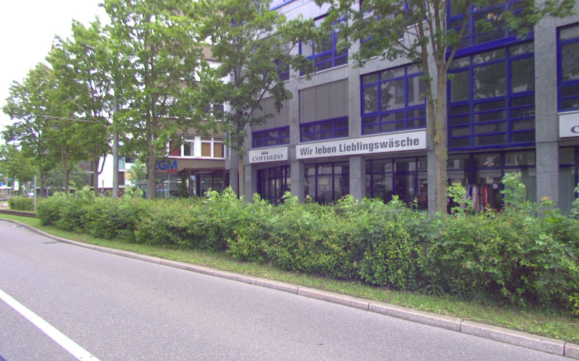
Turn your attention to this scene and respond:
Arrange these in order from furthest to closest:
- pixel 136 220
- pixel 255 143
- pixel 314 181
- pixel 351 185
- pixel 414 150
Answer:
pixel 314 181
pixel 255 143
pixel 351 185
pixel 414 150
pixel 136 220

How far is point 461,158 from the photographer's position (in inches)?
664

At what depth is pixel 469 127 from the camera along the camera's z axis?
1441 cm

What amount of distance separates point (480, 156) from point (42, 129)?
1346 inches

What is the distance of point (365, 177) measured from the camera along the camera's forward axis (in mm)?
17317

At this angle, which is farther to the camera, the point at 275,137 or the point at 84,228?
the point at 275,137

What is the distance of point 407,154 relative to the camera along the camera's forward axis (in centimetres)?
1726

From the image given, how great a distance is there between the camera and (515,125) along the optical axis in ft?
43.9

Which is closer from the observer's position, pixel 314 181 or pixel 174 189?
pixel 314 181

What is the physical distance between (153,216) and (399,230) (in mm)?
6904

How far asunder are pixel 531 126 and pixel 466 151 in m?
3.29

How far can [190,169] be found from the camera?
2683 cm

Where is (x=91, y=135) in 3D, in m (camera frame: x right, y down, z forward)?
(-13.93, -3.06, 26.28)

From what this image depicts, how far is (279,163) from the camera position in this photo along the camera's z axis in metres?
20.5

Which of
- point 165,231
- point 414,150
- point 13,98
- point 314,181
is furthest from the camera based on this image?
point 13,98

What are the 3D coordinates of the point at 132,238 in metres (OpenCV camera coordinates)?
(-4.51, 1.63, 10.72)

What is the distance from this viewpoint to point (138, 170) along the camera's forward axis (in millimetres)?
54689

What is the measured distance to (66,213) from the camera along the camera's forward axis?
46.7ft

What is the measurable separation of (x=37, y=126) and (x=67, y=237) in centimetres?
2687

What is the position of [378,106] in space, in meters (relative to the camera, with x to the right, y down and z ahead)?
(4.56, -3.66, 18.88)

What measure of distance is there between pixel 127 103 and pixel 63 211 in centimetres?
920

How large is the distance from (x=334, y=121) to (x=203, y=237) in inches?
427

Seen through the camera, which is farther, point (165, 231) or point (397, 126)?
point (397, 126)
